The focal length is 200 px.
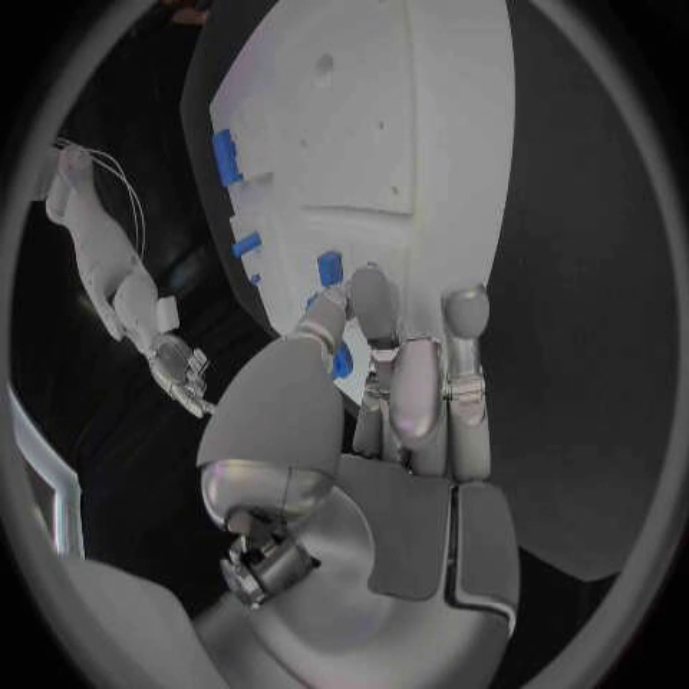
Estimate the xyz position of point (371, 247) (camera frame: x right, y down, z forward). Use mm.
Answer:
(16, -53, 124)

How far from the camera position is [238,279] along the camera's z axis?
1.621 feet

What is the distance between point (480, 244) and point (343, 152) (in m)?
0.09

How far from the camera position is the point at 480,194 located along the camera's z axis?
0.07 metres

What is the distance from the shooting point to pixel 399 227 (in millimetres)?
107

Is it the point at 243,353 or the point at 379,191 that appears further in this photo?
the point at 243,353

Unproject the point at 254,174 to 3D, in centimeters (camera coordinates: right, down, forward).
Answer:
(-10.1, -15.1, 16.8)

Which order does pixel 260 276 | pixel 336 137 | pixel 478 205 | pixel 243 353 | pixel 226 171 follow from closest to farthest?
pixel 478 205, pixel 336 137, pixel 226 171, pixel 260 276, pixel 243 353

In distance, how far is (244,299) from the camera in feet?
1.79

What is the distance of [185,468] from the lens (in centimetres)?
63.8

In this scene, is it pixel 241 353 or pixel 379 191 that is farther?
pixel 241 353

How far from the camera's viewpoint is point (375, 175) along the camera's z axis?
94 millimetres

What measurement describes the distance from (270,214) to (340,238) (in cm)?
11.7

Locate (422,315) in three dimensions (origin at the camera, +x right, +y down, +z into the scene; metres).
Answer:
(0.053, -0.017, 0.129)

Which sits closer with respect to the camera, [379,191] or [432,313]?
[379,191]

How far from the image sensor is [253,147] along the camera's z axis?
0.493 feet

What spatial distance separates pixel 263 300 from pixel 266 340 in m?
0.73

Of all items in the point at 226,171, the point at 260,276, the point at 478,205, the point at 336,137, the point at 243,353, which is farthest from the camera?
the point at 243,353

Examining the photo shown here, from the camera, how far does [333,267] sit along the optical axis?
14.3 centimetres

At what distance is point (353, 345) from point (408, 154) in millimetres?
160

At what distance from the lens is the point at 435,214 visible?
0.09 meters

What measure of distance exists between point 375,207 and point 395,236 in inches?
0.74

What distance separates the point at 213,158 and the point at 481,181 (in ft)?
1.56
